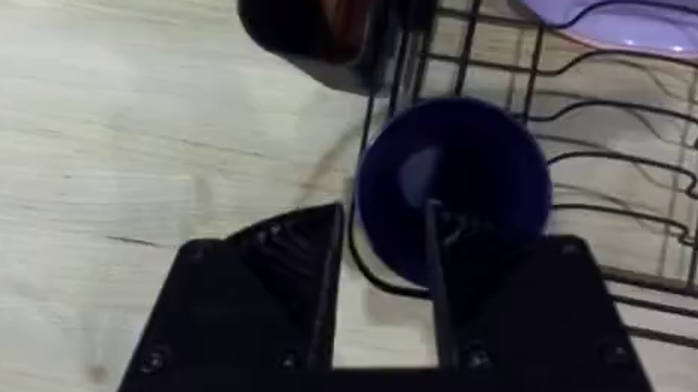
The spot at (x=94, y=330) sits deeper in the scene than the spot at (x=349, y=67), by 0.14 meters.
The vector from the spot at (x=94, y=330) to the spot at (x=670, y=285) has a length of 0.36 meters.
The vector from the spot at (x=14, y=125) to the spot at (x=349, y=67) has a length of 0.26 meters.
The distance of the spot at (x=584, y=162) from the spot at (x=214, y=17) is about 0.25 meters.
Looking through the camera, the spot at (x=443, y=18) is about 0.33 meters away.
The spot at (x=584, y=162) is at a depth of 0.32 meters.
